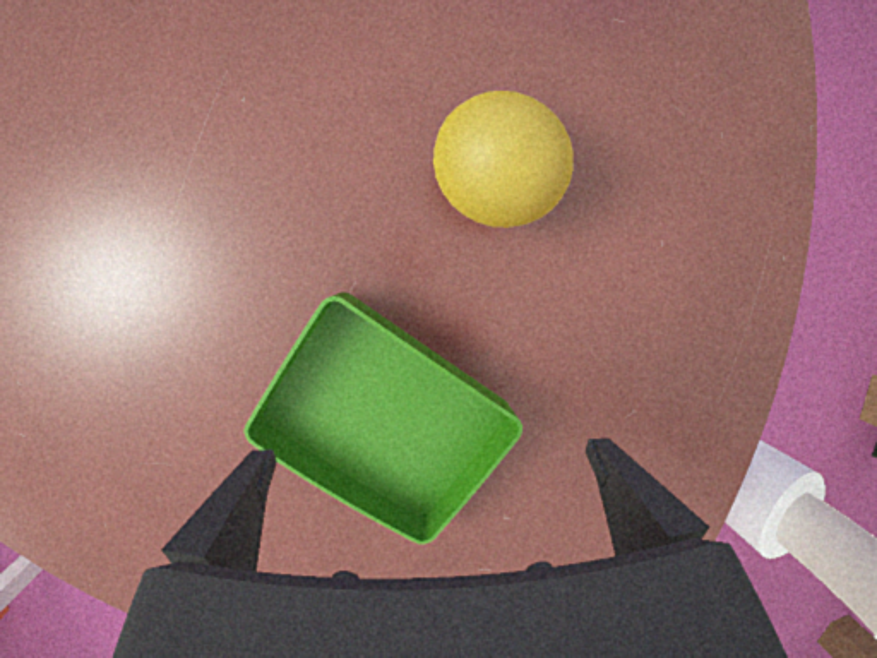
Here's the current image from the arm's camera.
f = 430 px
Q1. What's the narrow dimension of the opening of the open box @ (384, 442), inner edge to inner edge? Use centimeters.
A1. 9.0 cm

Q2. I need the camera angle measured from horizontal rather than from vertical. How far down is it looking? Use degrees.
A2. 80°

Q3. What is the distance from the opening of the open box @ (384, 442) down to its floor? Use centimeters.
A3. 2.8 cm

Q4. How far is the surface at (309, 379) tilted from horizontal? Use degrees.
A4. 0°

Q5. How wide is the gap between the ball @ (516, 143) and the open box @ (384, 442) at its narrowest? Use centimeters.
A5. 6.6 cm

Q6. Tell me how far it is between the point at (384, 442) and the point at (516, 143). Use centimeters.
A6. 17.6 cm

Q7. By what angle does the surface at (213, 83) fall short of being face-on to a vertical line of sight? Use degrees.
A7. 0°

